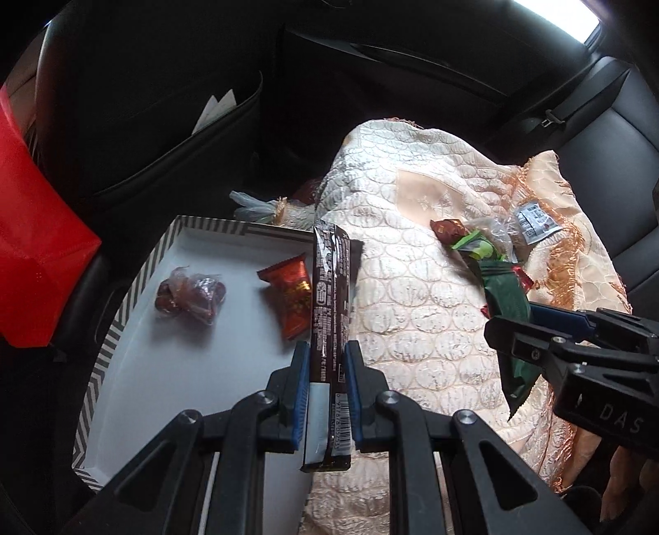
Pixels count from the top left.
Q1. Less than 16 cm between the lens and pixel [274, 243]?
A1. Nope

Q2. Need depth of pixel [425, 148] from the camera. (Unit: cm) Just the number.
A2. 44.1

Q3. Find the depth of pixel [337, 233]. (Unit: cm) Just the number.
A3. 15.8

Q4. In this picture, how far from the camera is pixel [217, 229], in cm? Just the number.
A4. 26.6

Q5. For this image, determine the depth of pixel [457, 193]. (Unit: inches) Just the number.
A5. 14.5

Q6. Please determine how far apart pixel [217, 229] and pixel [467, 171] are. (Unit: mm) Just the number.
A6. 454

